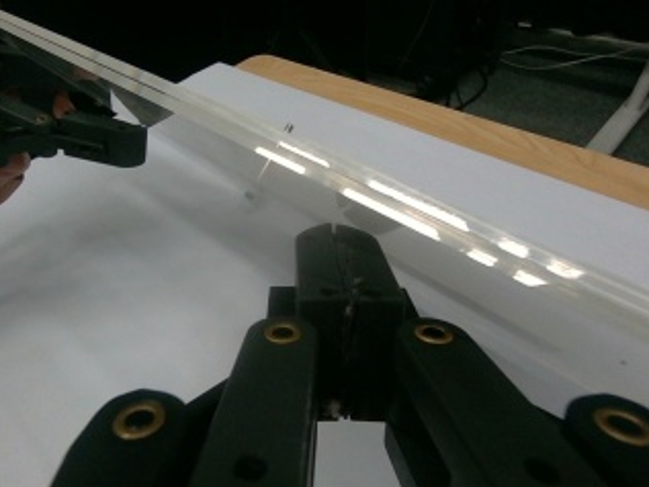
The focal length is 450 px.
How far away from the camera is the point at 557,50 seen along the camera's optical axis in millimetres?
1808

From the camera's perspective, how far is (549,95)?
1648mm

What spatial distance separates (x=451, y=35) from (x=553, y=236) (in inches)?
52.70

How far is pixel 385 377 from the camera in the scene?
3.23 inches

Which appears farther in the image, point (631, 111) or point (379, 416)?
point (631, 111)

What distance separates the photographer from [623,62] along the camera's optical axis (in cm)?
174.9

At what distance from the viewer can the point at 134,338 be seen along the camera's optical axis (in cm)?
28.7

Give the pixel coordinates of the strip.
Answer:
[428,217]

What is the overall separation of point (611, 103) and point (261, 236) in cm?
166.7

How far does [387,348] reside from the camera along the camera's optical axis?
0.265 ft

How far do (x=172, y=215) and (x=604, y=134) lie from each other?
1471 millimetres

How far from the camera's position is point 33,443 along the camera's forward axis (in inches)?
9.49

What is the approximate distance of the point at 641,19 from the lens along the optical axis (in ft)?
5.528

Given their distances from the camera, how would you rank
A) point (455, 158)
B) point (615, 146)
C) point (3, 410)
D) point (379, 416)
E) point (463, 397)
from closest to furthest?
point (463, 397), point (379, 416), point (3, 410), point (455, 158), point (615, 146)

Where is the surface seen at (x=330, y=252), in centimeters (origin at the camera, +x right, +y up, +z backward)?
(0.1, -0.2, -9.8)

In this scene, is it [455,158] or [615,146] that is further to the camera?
[615,146]

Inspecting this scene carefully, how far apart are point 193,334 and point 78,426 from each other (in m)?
0.084

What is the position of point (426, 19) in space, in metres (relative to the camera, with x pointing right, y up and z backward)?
(0.311, 0.688, -1.388)
